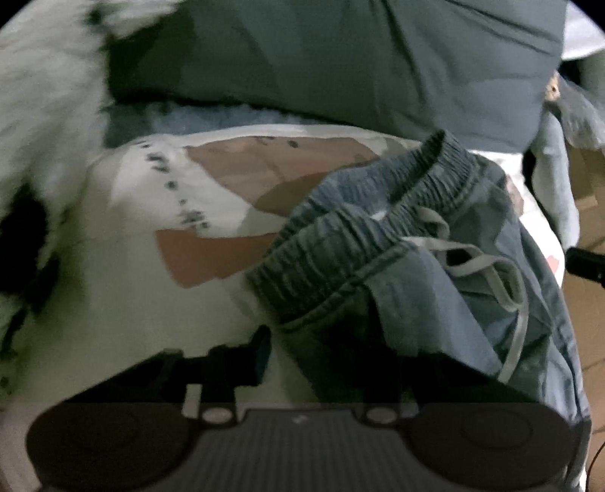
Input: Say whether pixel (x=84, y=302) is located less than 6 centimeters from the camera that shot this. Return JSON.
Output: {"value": false}
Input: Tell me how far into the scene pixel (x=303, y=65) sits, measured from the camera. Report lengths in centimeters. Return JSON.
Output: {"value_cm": 21.0}
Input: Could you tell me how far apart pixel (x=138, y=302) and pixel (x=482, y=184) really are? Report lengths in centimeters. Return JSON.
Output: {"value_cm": 32.1}
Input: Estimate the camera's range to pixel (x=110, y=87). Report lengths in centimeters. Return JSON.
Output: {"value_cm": 17.0}
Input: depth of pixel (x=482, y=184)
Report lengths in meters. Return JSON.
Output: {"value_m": 0.241}
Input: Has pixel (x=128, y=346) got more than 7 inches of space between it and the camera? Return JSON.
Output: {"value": false}
